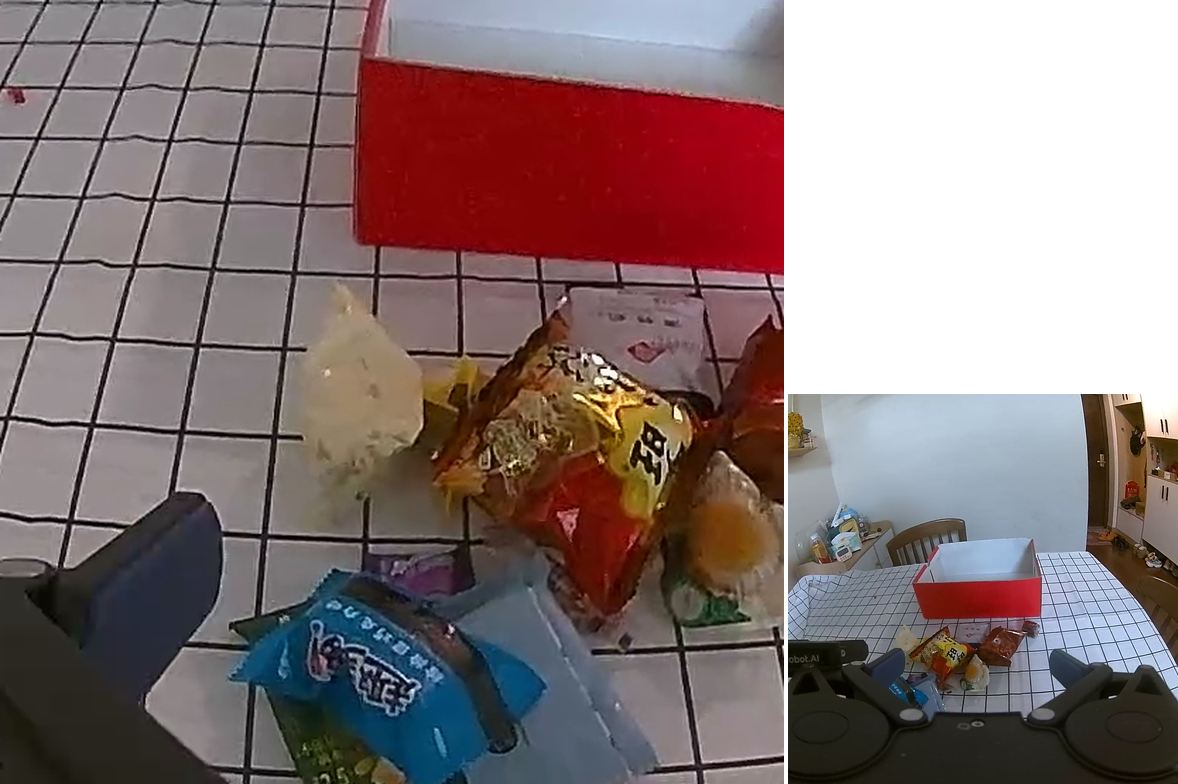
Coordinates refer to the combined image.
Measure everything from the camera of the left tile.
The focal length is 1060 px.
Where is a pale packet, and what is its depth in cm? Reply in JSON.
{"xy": [361, 396], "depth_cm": 38.7}
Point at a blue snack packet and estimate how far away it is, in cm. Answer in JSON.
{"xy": [383, 671], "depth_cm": 30.3}
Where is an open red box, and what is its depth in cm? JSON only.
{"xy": [651, 177], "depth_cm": 46.8}
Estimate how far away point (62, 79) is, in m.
0.583
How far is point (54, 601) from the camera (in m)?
0.093
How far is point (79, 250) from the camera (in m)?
0.493
